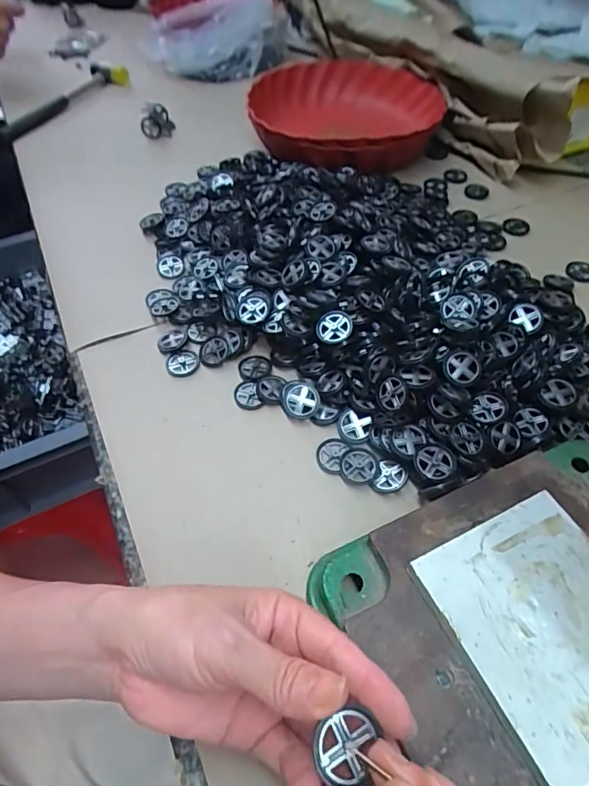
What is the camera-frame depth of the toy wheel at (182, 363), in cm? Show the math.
Edge pixels: (165, 363), (200, 363)
Actual size across the view ~ 2.9 cm
Size in pixels = 200 - 165 = 35 px
Focal length ~ 470 px
Distance = focal length * actual size / size in pixels = 470 * 2.9 / 35 = 38.9 cm
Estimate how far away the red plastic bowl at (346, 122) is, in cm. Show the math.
Edge pixels: (246, 97), (442, 122)
Actual size across the view ~ 26.2 cm
Size in pixels = sqrt((442 - 246)**2 + (122 - 97)**2) = 198 px
Distance = focal length * actual size / size in pixels = 470 * 26.2 / 198 = 62.2 cm
